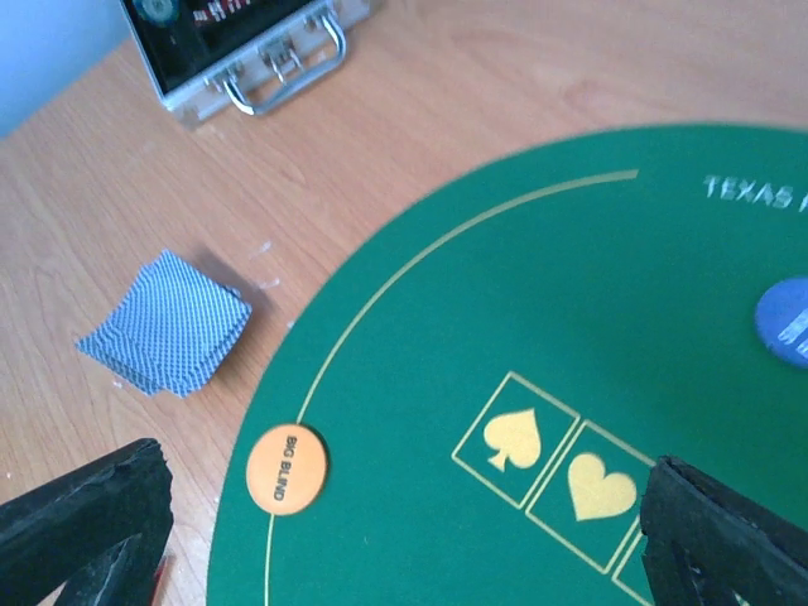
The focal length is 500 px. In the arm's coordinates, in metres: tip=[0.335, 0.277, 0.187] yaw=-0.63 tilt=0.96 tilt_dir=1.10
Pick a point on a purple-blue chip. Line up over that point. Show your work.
Purple-blue chip: pixel (785, 322)
Going straight down, the gripper lands at: (490, 514)
Offset right in the picture ~ 0.151 m
Offset up in the picture ~ 0.084 m
Picture right, in the arm's axes = (cos(yaw), sin(yaw)) = (cos(-0.63), sin(-0.63)) = (0.808, -0.589)
Picture up, in the arm's axes = (-sin(yaw), cos(yaw)) = (0.589, 0.808)
Move = offset right * picture right + offset up * picture up = 0.151 * (0.808, -0.589) + 0.084 * (0.589, 0.808) = (0.171, -0.021) m
Goal = tip + move = (0.335, 0.277) + (0.171, -0.021) = (0.506, 0.256) m
Distance to move = sqrt(0.171**2 + (-0.021)**2) = 0.172 m
Already lined up (within 0.02 m)? 0.172 >= 0.02, so no
